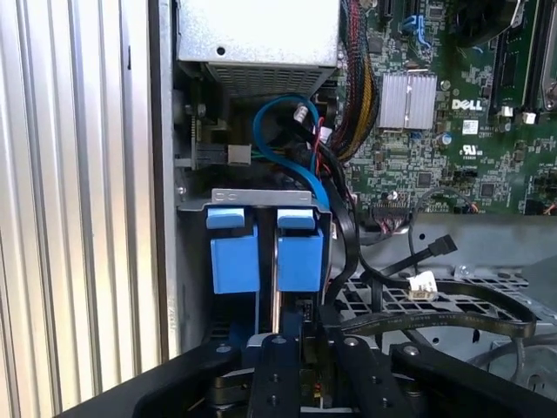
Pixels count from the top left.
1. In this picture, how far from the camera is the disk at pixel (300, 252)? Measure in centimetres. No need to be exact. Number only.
16
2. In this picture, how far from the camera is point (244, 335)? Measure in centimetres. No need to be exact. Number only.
25
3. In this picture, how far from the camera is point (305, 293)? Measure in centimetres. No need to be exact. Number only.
16
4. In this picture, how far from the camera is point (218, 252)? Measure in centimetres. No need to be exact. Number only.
15
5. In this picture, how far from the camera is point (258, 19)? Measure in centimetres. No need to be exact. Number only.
13
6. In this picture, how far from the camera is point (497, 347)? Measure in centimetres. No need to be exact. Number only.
22
